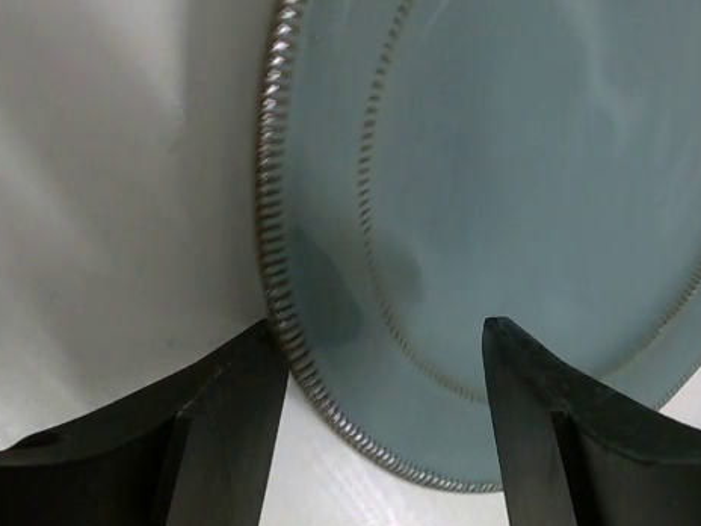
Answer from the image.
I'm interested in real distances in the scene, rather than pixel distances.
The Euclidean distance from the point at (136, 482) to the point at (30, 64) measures 7.7 cm.
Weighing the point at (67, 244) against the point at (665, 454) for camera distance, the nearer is the point at (665, 454).
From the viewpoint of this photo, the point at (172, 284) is 13.3 cm away.
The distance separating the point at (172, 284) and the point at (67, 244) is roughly 2.2 cm.
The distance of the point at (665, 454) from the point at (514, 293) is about 11.8 cm.
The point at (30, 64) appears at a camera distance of 10.8 cm.
